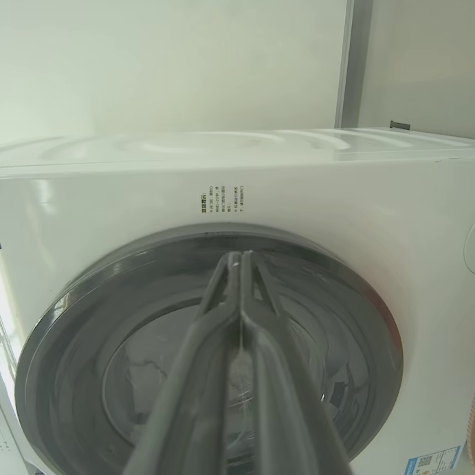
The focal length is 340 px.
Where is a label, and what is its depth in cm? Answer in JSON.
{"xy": [223, 197], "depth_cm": 38.0}
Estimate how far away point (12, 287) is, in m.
0.392
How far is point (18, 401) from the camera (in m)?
0.406
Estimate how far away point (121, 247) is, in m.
0.381
